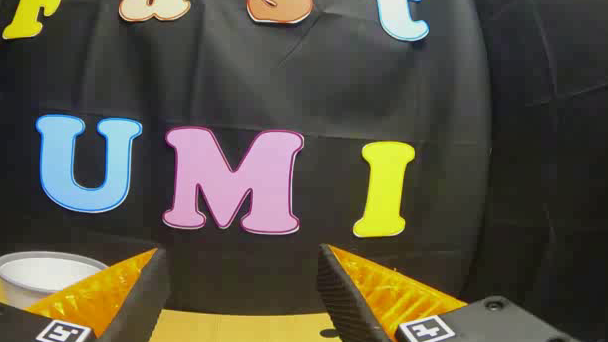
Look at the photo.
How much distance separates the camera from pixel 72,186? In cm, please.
64.2 cm
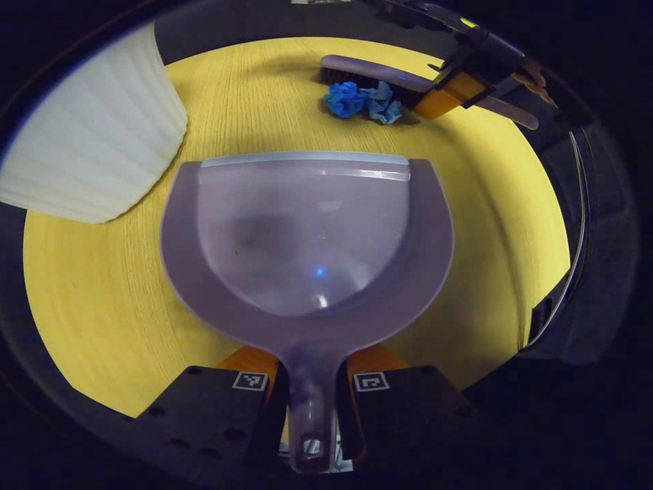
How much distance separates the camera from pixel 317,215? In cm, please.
13.8 cm
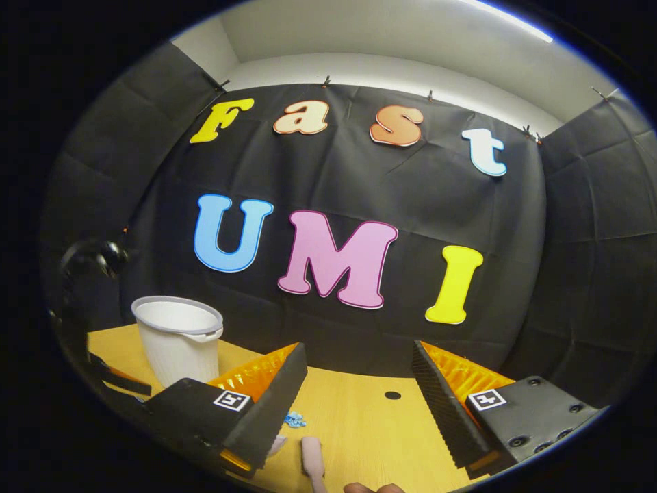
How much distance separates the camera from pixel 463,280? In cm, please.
56.1 cm
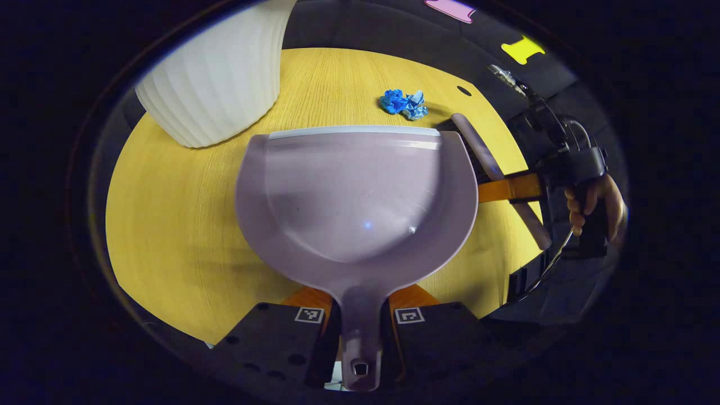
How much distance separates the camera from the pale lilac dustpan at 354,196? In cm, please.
13.7 cm
